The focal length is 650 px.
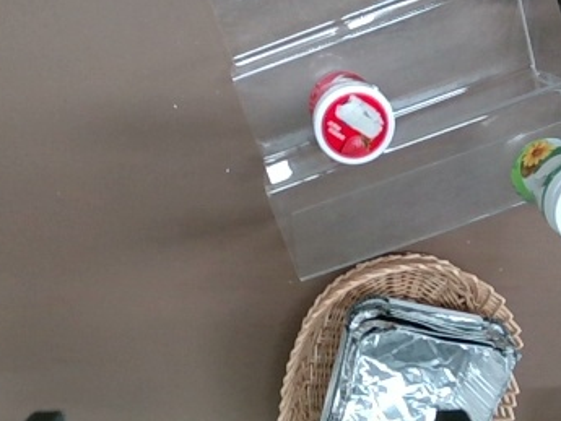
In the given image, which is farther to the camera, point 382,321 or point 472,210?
point 382,321

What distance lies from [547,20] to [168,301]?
1.446 feet

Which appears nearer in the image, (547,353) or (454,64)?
(454,64)

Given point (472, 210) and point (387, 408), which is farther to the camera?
point (387, 408)

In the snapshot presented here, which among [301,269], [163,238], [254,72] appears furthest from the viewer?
[163,238]

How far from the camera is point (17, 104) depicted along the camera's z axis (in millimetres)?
579

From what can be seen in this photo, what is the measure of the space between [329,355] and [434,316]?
120 millimetres

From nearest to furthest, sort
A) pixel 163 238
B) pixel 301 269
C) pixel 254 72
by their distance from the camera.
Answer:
1. pixel 301 269
2. pixel 254 72
3. pixel 163 238

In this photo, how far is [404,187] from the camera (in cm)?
49.9

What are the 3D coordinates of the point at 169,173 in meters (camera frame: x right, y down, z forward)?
(-0.103, -0.035, 0.604)

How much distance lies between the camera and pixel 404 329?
0.57m

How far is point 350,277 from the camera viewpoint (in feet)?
2.03

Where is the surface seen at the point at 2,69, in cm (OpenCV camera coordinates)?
(-24.2, -12.4, 56.9)

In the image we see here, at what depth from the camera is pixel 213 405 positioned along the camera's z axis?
68.5 centimetres

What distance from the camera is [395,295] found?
0.63 m

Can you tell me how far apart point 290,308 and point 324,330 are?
0.142 feet

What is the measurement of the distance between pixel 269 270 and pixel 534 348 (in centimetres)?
28.8

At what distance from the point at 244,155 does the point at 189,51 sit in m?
0.11

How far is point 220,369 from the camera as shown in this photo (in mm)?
673

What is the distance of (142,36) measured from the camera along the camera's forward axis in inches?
22.13

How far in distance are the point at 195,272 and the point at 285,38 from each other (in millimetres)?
241

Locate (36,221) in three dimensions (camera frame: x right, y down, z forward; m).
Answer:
(-0.230, 0.011, 0.616)

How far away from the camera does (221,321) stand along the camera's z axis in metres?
0.66
